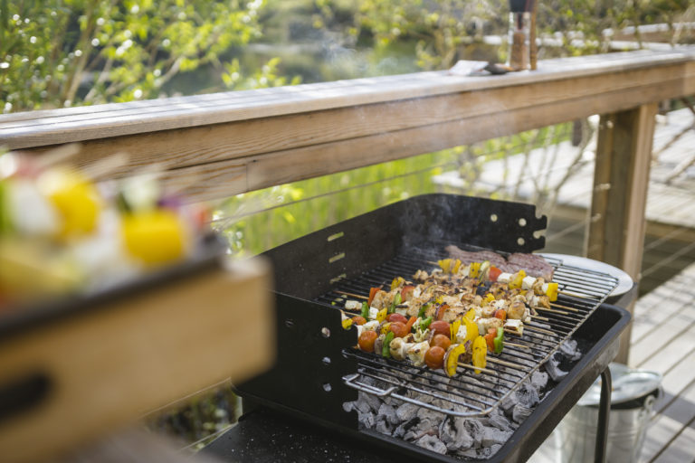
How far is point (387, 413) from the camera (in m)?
1.495
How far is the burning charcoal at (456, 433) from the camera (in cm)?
145.5
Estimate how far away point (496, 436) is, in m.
1.491
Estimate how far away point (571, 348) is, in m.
1.863
